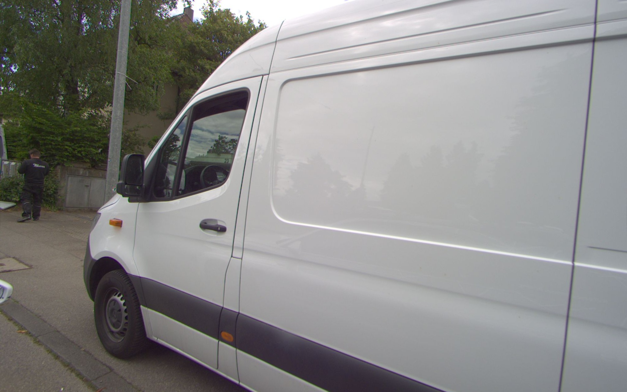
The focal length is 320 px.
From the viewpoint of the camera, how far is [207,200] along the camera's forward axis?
2.09m

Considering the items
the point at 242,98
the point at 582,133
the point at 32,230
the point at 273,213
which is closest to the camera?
the point at 582,133

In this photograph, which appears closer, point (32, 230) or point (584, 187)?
point (584, 187)

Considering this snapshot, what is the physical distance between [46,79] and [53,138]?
2.09m

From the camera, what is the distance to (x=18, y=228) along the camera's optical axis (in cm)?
723

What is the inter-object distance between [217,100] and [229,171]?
488 millimetres

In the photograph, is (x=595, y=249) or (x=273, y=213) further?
(x=273, y=213)

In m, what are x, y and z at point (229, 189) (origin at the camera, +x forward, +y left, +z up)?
(1.98, 0.53, 0.09)

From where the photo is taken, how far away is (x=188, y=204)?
2.18m

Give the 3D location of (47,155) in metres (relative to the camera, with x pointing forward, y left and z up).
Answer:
(10.37, 8.59, 1.54)

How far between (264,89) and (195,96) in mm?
672

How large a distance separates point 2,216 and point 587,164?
1194 centimetres

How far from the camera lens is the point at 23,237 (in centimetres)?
641

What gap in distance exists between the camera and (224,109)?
247 cm

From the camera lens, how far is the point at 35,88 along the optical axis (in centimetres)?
1058

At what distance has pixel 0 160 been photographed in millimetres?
10960

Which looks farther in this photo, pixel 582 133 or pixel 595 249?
pixel 595 249

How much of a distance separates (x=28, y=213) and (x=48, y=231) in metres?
1.30

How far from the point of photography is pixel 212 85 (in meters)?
2.21

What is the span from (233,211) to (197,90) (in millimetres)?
910

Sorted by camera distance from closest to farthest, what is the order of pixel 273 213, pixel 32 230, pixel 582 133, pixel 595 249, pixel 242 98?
1. pixel 582 133
2. pixel 595 249
3. pixel 273 213
4. pixel 242 98
5. pixel 32 230

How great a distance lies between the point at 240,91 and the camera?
6.74 feet

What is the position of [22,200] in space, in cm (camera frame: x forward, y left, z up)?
(795, 721, 11)
